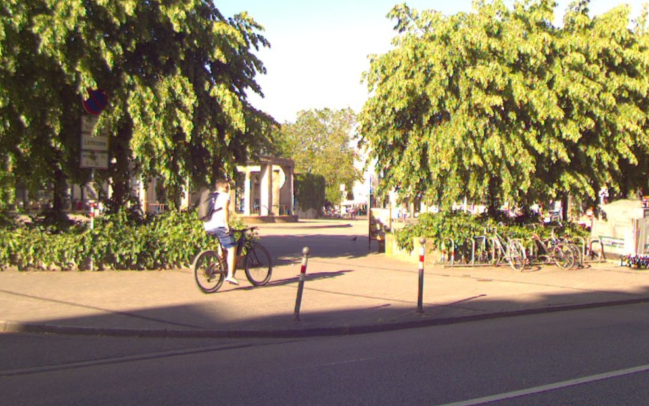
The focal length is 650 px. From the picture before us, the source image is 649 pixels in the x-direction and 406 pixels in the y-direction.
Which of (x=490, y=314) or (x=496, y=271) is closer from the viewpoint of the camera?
(x=490, y=314)

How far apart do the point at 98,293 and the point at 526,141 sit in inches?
443

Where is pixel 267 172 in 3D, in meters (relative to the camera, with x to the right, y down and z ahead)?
(-3.09, -1.62, 35.12)

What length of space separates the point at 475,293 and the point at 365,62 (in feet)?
27.2

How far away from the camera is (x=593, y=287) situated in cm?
1207

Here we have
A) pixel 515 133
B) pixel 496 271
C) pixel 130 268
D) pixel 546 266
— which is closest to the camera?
pixel 130 268

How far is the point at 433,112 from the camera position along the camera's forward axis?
16510 millimetres

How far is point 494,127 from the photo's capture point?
631 inches

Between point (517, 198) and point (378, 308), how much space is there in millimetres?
8725

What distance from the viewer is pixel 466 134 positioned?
1521cm

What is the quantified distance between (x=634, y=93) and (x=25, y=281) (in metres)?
16.4

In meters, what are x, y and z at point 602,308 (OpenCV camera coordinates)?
(4.29, 1.56, 9.94)

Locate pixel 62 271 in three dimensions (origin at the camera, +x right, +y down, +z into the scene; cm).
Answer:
(-513, 128, 1273)

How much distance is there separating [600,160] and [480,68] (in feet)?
15.3

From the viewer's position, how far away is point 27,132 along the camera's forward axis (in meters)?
12.8

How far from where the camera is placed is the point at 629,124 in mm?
17093

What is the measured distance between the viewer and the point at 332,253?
16.9 m

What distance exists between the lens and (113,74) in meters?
13.3

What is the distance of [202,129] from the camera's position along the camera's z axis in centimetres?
1372

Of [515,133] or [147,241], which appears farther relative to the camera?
[515,133]

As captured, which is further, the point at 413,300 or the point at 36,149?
the point at 36,149

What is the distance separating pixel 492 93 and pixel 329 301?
7315 millimetres

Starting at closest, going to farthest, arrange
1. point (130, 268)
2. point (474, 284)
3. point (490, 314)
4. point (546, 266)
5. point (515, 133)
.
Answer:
point (490, 314) → point (474, 284) → point (130, 268) → point (546, 266) → point (515, 133)
